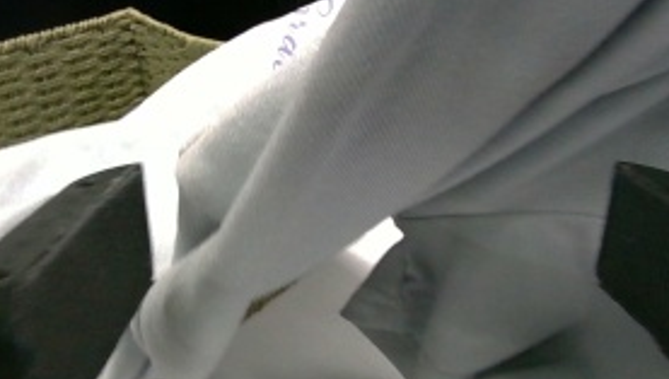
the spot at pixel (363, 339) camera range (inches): 11.0
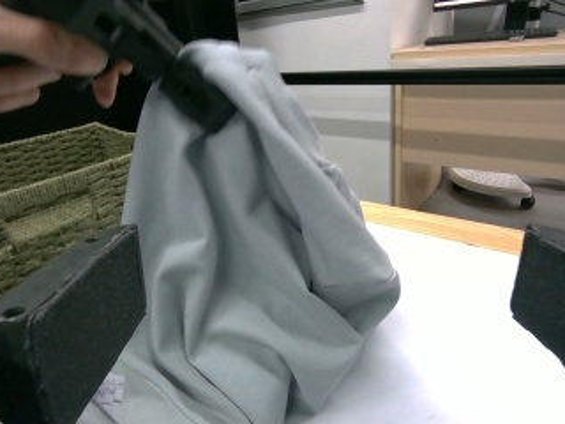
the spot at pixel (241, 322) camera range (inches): 9.3
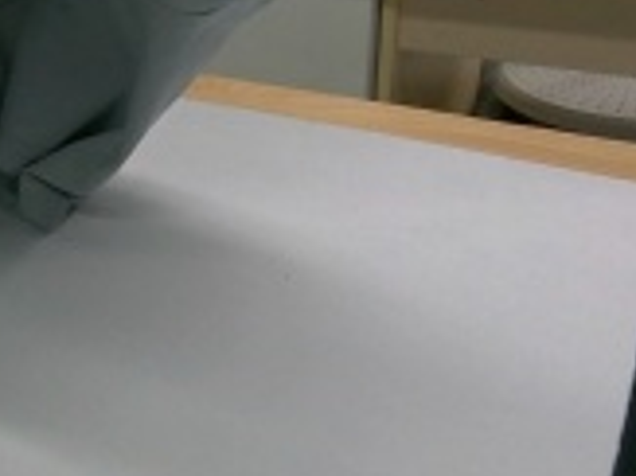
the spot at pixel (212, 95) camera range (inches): 22.6
